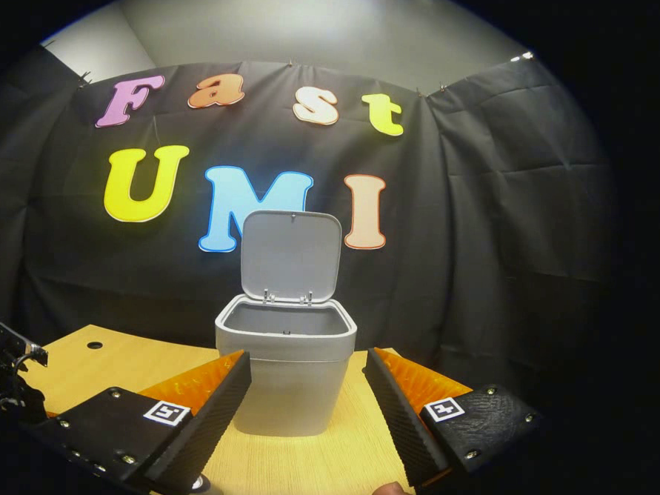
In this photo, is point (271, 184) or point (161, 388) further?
point (271, 184)

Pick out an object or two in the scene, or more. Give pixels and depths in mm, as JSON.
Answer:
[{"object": "lid", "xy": [291, 255], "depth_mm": 457}, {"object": "garbage bin", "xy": [285, 373], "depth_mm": 281}]

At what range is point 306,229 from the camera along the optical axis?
0.46 meters

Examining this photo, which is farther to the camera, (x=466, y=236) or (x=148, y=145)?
(x=466, y=236)

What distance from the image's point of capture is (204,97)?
63.3cm

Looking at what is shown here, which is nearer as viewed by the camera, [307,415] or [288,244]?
[307,415]

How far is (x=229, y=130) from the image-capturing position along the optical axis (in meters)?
0.67

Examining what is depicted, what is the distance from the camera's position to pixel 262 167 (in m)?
0.71

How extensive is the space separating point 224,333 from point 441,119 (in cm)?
128.8

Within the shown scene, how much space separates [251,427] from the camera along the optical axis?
0.905 ft

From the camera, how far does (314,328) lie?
477 mm

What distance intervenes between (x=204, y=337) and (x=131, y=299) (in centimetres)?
29.2

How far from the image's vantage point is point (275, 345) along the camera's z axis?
27.4 cm

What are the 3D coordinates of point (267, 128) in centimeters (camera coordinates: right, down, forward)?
(-21.4, -48.4, 71.8)

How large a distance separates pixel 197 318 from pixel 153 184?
516mm

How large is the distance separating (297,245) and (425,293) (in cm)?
63.2

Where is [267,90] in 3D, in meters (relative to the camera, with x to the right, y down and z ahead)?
(-0.231, -0.726, 0.724)

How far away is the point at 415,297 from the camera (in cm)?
84.7
